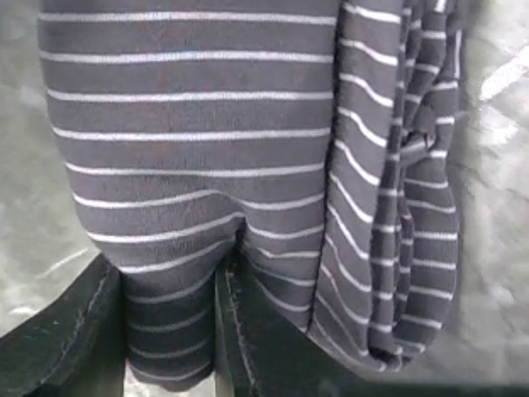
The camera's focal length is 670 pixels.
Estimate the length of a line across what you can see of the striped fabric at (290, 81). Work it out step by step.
Physical size ≈ 7.3 cm
Endpoints: (46, 81), (458, 81)
Size in pixels = 458 − 46 = 412 px
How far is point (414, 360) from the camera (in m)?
0.143
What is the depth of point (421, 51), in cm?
11.7
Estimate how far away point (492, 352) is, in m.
0.133
